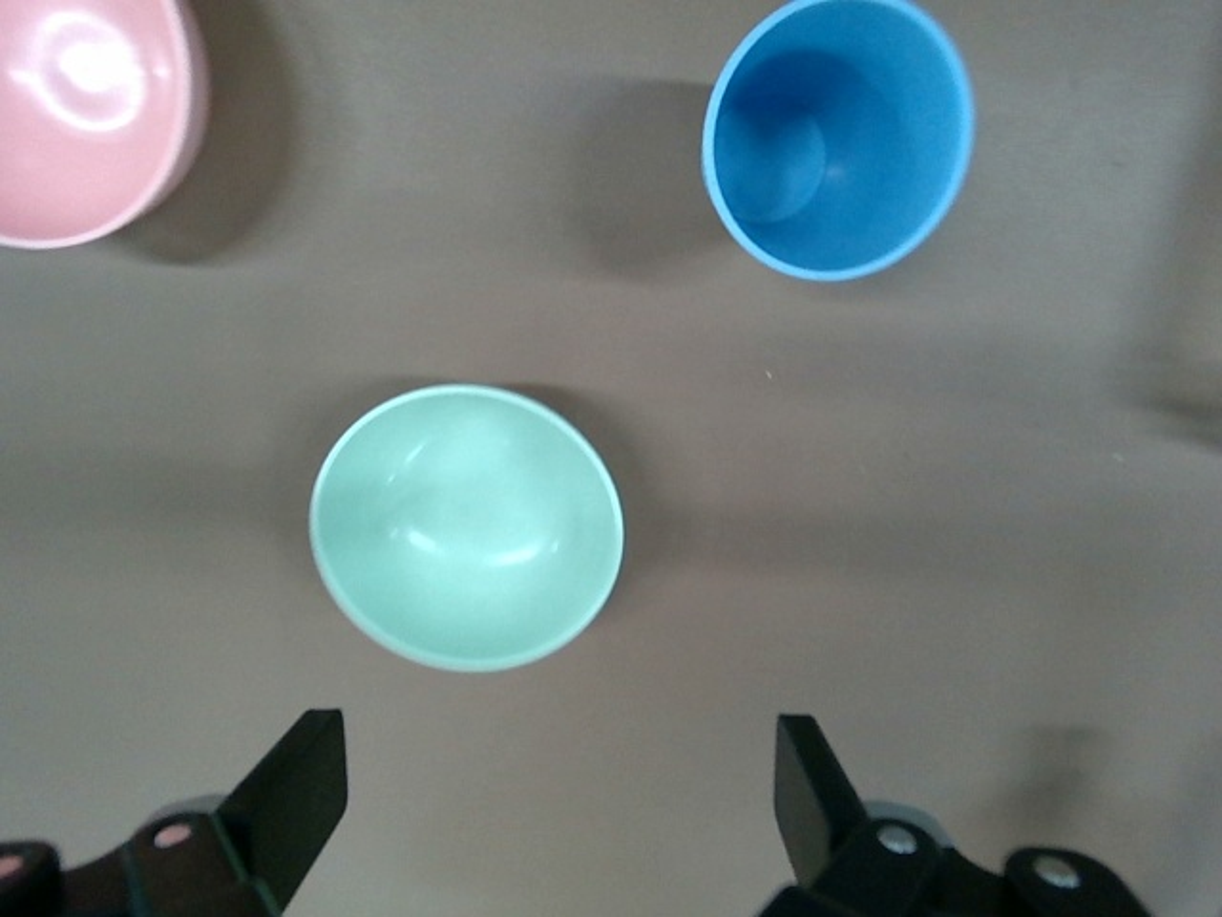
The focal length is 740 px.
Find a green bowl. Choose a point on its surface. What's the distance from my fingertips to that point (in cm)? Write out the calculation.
Where the fingertips would meet: pixel (567, 730), depth ≈ 16.4 cm
Green bowl: pixel (468, 520), depth ≈ 36.9 cm
Forward = object depth - fingertip depth = 36.9 - 16.4 = 20.5 cm
Right of the fingertips ≈ -6.3 cm
Down from the fingertips ≈ -3.0 cm
Distance = sqrt(forward^2 + right^2 + down^2) = sqrt(20.5^2 + (-6.3)^2 + (-3.0)^2) = 21.7 cm
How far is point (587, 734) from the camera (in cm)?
42.5
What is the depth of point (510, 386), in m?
0.36
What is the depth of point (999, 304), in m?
0.35
